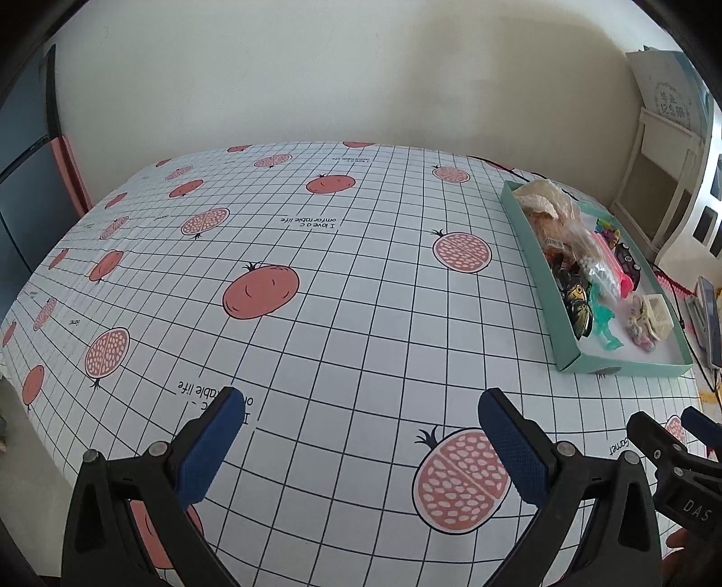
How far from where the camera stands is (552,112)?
37.3 centimetres

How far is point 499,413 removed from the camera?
88 millimetres

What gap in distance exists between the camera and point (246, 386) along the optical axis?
176 mm

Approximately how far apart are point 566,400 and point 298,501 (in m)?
0.200

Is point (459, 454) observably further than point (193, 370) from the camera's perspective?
No

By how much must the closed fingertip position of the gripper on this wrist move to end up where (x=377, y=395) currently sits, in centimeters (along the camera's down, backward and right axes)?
(2.0, -4.3, 1.1)

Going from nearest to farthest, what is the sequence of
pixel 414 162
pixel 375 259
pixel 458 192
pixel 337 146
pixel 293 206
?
1. pixel 375 259
2. pixel 293 206
3. pixel 458 192
4. pixel 414 162
5. pixel 337 146

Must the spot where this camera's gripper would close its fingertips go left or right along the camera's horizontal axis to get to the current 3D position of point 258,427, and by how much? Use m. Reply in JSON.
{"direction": "left", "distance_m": 0.065}

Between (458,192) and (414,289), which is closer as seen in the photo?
(414,289)

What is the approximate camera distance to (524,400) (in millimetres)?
165

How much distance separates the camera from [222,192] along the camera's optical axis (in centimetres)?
37.7

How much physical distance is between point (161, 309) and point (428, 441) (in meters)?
0.259

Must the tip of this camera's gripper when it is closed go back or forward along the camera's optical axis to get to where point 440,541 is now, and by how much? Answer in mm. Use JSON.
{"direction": "back", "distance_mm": 19}

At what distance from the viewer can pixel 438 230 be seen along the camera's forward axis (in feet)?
0.957

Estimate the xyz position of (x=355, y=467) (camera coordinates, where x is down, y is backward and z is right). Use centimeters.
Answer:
(9.1, -14.4, -0.3)

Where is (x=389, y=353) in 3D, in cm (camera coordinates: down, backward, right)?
(3.0, -19.4, 2.1)

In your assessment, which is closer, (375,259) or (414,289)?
(414,289)

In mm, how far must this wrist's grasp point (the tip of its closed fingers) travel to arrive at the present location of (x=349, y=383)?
51

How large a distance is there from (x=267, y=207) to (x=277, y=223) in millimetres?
52

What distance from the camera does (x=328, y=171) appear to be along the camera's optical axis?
40.1cm

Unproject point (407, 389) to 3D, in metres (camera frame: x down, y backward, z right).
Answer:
(0.052, -0.176, 0.031)

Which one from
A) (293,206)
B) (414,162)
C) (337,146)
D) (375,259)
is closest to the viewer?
(375,259)

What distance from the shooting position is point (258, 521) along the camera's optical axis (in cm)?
11.8

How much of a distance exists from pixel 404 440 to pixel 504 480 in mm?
72

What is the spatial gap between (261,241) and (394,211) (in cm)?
15.9

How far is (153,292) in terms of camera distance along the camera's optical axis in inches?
9.32

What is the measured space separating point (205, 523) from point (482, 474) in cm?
17.4
